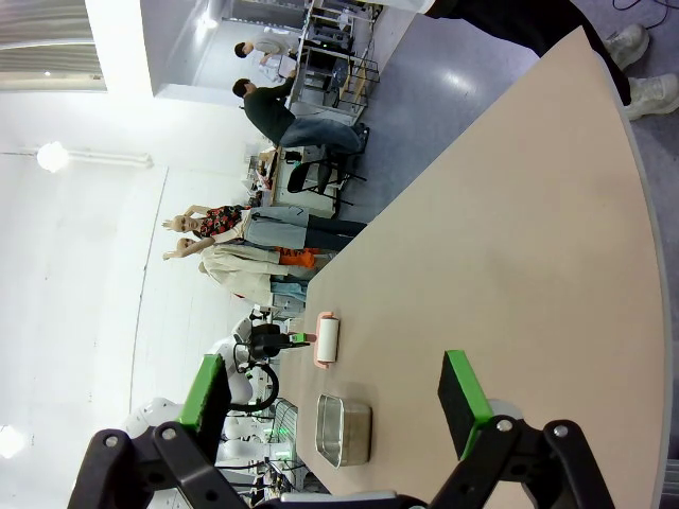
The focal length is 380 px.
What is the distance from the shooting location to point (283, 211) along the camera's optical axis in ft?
9.801

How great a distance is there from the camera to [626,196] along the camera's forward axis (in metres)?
0.229

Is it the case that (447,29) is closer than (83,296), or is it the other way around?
(447,29)

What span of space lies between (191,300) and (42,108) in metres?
3.388

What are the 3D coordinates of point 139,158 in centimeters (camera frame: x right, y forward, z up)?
(-281.6, 474.4, 141.8)

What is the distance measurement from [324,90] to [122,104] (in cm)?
262.2

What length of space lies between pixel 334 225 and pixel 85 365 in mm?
3610

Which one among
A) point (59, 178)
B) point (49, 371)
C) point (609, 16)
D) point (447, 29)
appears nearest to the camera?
point (609, 16)

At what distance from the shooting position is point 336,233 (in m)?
3.113

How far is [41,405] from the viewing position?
359.0 cm

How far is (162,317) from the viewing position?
14.455ft

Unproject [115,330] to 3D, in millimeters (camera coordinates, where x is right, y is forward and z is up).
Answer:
(-2814, 4171, -870)

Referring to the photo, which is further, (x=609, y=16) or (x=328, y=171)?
(x=328, y=171)

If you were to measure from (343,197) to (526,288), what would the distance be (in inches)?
159.54

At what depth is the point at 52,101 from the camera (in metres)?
3.682

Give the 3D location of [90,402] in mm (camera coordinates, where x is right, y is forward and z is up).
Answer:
(-3117, 3848, -1766)

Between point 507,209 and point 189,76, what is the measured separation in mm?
5171

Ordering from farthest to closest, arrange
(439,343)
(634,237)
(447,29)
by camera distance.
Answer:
(447,29), (439,343), (634,237)

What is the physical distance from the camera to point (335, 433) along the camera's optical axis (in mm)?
751

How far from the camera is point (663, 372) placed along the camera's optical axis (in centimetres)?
17.8

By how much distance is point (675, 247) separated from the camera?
2.632 feet

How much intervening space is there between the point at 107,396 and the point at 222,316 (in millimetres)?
1839

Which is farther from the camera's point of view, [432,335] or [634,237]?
[432,335]
